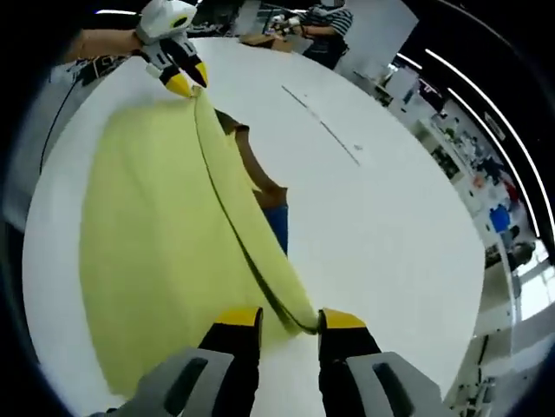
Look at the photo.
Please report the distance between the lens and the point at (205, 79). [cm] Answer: 21
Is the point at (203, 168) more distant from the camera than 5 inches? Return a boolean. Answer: true
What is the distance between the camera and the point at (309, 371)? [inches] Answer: 4
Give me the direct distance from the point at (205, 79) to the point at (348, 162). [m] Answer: 0.27
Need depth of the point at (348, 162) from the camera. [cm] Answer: 27
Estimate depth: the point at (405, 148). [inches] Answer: 17
